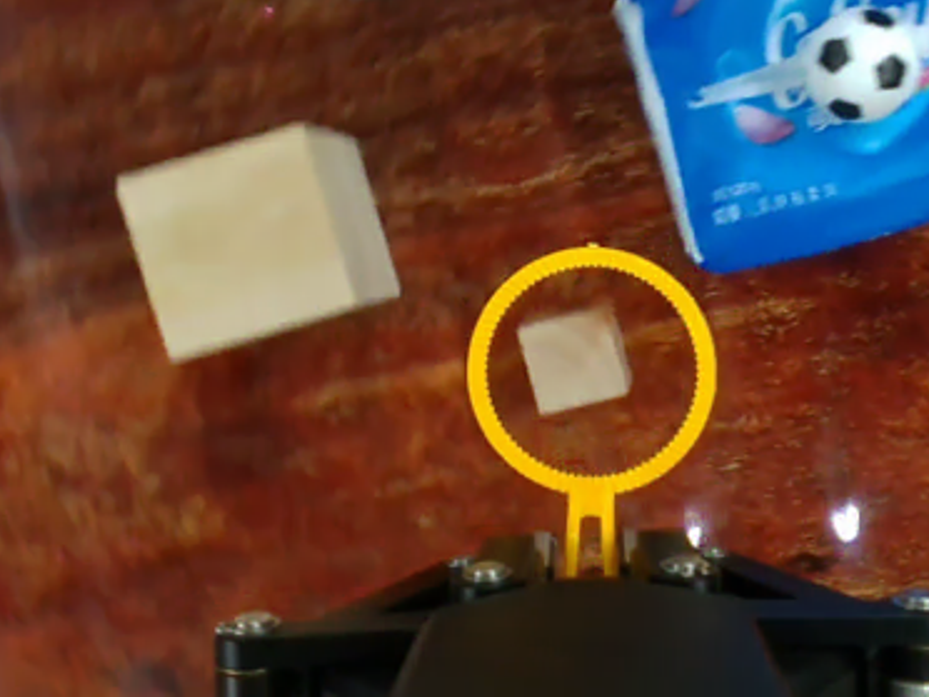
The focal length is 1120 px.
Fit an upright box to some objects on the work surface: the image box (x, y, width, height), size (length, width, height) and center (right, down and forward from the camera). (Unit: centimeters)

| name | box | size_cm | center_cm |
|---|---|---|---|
| small wooden cube | [117, 125, 283, 237] | [6.6, 6.0, 6.0] | [-6.2, -3.7, 38.6] |

